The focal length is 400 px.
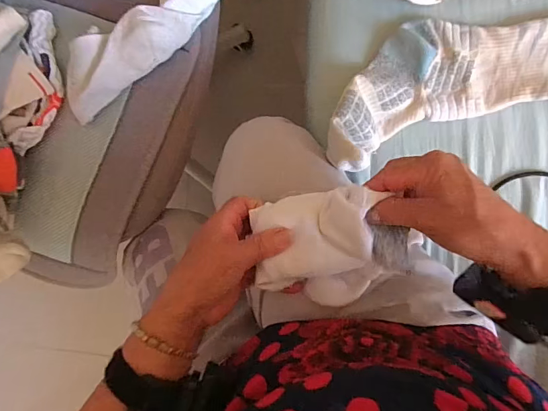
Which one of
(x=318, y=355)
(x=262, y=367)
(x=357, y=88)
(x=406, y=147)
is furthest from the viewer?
(x=406, y=147)

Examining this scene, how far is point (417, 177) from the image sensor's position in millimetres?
303

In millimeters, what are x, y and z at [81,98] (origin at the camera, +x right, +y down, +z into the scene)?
(-236, -131, 490)

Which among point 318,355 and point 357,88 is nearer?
point 318,355

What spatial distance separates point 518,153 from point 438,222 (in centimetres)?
23.7

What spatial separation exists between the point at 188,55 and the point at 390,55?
251mm

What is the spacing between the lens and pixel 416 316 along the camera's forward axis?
1.195 ft

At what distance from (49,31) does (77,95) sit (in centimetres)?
11.0

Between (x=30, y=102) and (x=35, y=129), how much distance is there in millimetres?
35

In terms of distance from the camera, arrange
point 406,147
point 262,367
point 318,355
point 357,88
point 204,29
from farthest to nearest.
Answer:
point 204,29 → point 406,147 → point 357,88 → point 262,367 → point 318,355

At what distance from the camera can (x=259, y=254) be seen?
1.144 ft

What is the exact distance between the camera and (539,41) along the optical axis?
0.445 m

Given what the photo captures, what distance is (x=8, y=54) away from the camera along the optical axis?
1.617 ft

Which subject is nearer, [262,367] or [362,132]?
[262,367]

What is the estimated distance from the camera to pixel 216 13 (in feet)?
1.756

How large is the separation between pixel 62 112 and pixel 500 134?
1.763 ft

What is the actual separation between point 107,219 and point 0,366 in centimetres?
139.8

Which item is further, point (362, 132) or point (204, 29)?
point (204, 29)

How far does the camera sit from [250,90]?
0.975 metres

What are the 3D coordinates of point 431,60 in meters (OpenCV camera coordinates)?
(0.176, -0.162, 0.441)

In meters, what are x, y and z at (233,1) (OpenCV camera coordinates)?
(-0.094, -0.469, 0.901)

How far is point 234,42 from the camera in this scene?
932 millimetres

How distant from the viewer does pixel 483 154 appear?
462 millimetres
